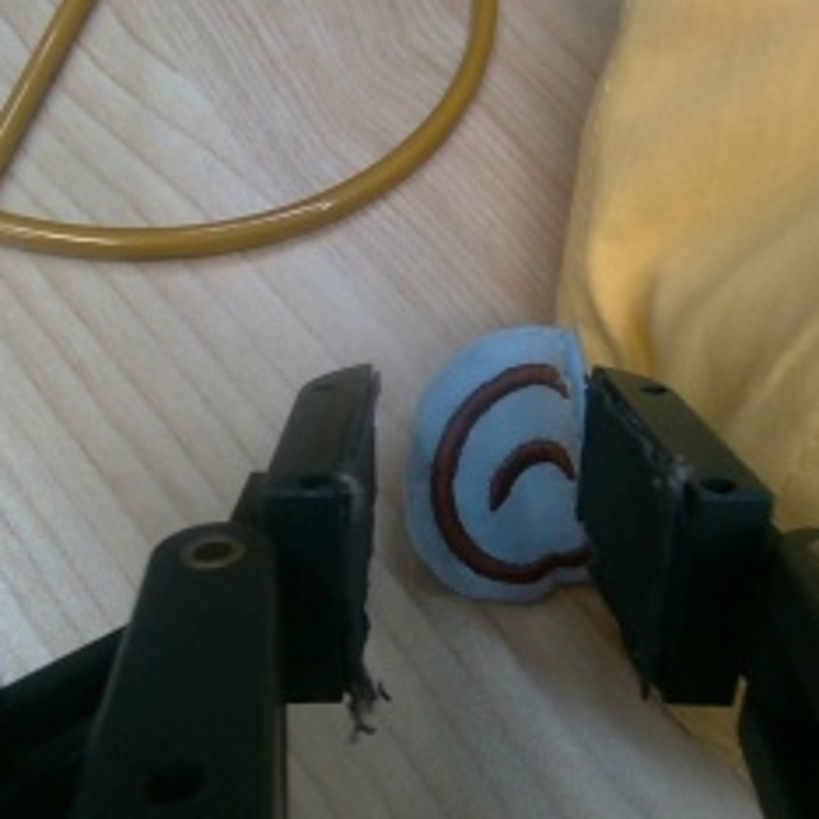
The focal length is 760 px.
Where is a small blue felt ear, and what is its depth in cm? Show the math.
Position in the image: (502, 411)
Endpoints: (493, 334), (498, 600)
Apparent size = √((498 − 493)² + (600 − 334)²) = 266 px
True size ≈ 4.3 cm
Depth = focal length × true size / apparent size = 760 × 4.3 / 266 = 12.3 cm
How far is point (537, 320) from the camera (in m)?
0.153
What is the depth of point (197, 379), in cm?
13.3
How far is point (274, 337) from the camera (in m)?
0.139
